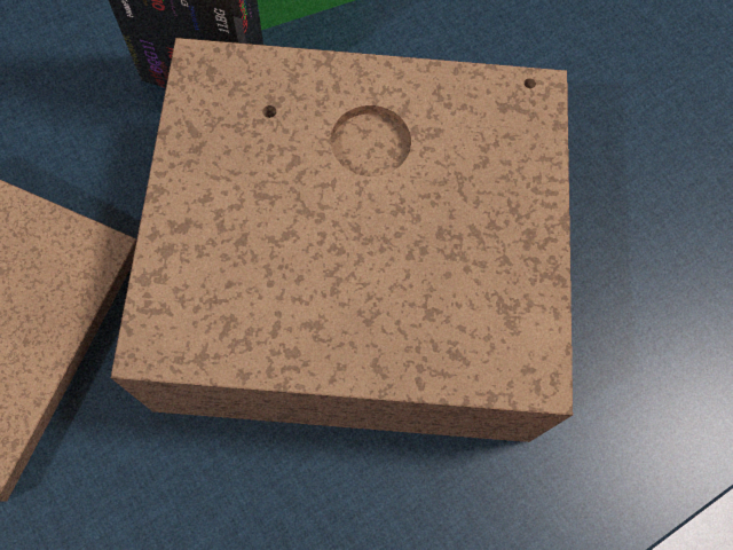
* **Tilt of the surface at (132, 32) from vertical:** 0°
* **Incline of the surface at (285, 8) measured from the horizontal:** 90°
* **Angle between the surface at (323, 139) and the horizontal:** 0°
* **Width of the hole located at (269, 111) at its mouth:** 0.6 cm
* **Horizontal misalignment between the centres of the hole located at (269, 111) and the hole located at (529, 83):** 11.8 cm
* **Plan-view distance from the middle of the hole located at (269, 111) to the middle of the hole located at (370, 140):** 4.6 cm
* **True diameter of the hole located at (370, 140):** 3.5 cm
